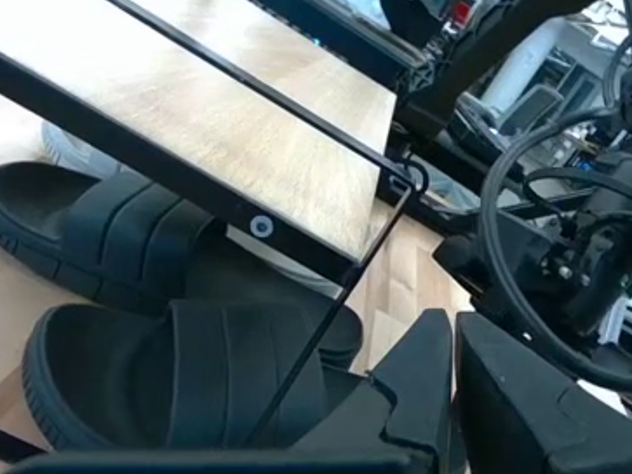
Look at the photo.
Camera distance of point (x=18, y=145)?
A: 34.7cm
B: 52.9cm
C: 122.7cm
D: 80.5cm
A
Distance of point (x=14, y=318) from the lens?
A: 38.5cm
B: 25.7cm
B
What distance separates point (x=122, y=399) from the camera?
A: 159.8cm
B: 23.9cm
C: 45.0cm
D: 84.8cm
B
Is point (x=378, y=276) nearer than 60cm to the camera or not?
A: No
B: Yes
B
What's the range from the camera to point (x=397, y=40)?
A: 275.6cm
B: 126.3cm
B
Quick one: depth of point (x=451, y=63)?
A: 33.1cm
B: 122.0cm
C: 17.2cm
D: 63.5cm
D
Range to point (x=490, y=385)?
A: 7.5cm
B: 16.1cm
C: 34.5cm
D: 3.5cm
A
